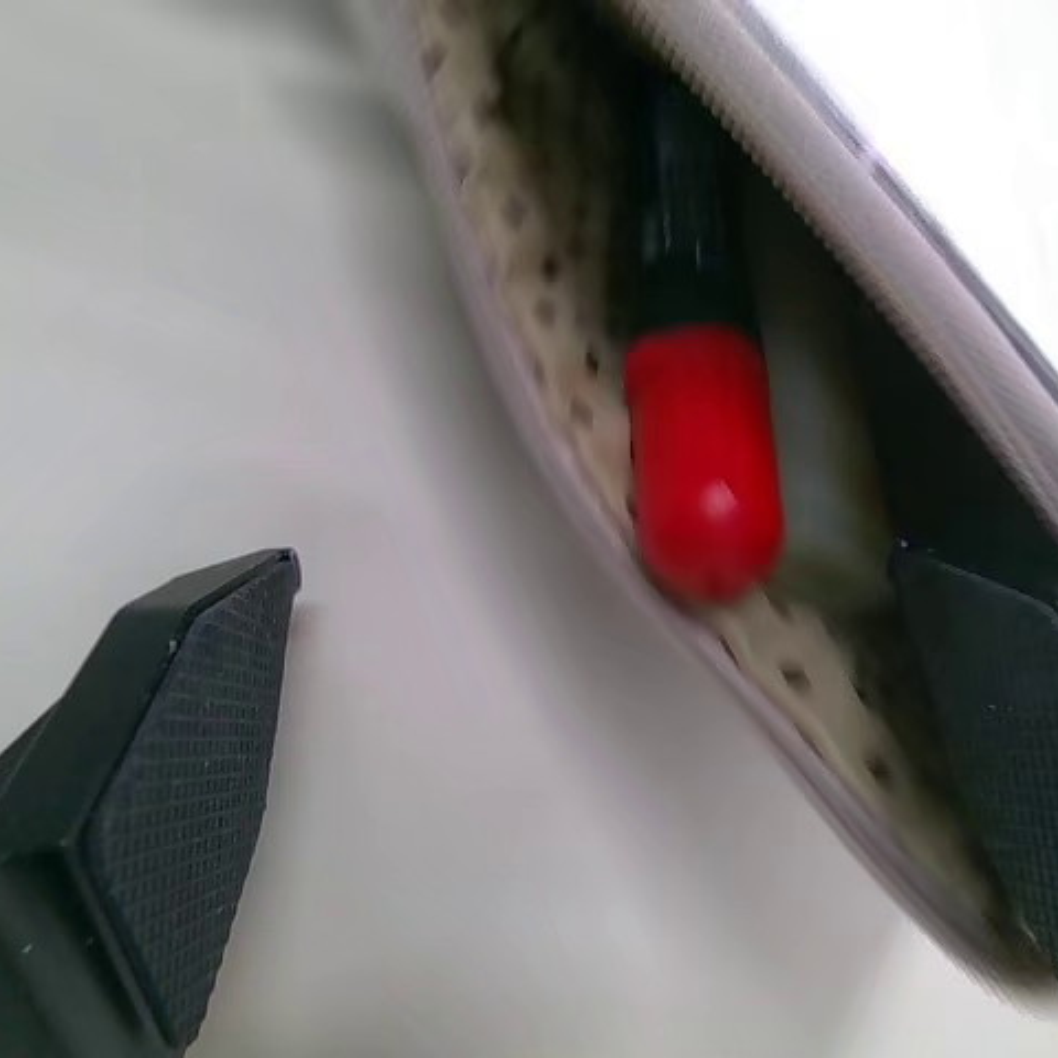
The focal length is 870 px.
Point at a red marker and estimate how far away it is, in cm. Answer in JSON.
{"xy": [695, 373], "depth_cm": 10.3}
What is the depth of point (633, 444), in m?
0.10
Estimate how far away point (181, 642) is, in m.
0.07
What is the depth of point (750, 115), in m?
0.07
